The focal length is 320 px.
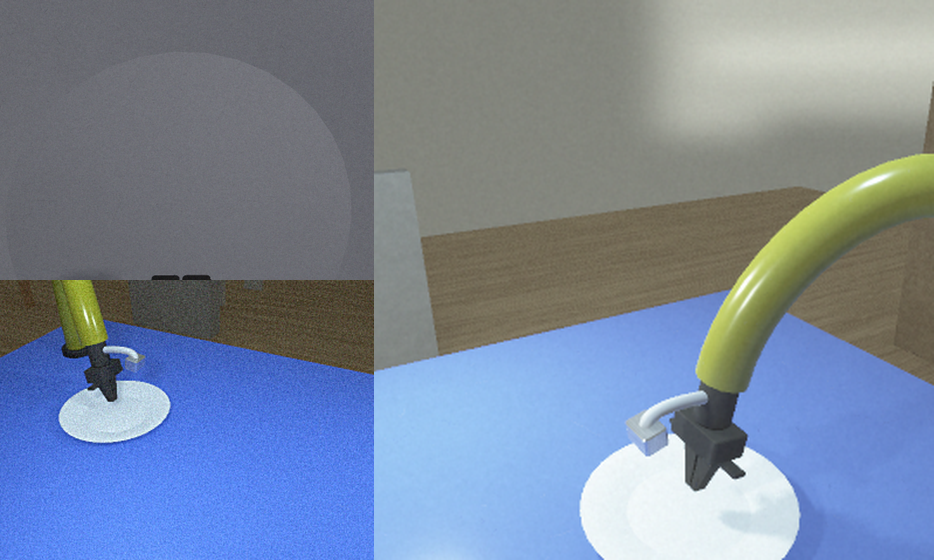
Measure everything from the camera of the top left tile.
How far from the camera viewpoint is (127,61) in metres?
0.119

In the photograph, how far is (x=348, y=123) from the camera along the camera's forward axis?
0.420ft

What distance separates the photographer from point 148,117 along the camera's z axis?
0.403 ft

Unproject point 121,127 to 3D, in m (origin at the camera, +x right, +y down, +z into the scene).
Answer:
(-0.025, -0.005, 0.123)

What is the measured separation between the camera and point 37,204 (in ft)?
0.411

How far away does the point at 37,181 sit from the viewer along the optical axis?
12.4 centimetres

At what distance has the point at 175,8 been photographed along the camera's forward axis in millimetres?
112

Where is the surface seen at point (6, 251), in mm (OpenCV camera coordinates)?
(-73, 45, 128)

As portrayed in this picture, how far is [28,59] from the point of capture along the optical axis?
0.110m

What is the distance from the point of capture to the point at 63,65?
114 millimetres

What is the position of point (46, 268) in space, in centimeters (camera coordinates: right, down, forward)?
(-5.8, 5.3, 13.1)

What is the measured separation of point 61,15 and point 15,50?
0.065ft

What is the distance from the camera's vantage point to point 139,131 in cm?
12.4

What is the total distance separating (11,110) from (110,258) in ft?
0.231

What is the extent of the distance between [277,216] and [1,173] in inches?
4.39

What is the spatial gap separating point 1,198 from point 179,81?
0.271 ft
